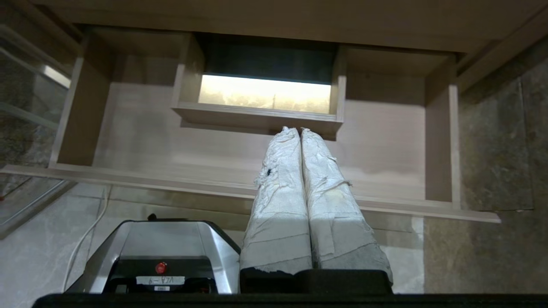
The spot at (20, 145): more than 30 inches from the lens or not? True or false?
True.
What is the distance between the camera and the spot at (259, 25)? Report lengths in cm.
Around 59.1 centimetres.
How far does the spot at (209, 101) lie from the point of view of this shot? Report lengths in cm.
Around 81.3 centimetres.
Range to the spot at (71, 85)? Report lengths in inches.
Around 26.7 inches.
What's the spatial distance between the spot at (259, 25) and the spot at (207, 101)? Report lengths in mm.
Around 300 millimetres.
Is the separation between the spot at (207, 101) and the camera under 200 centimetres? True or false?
True.
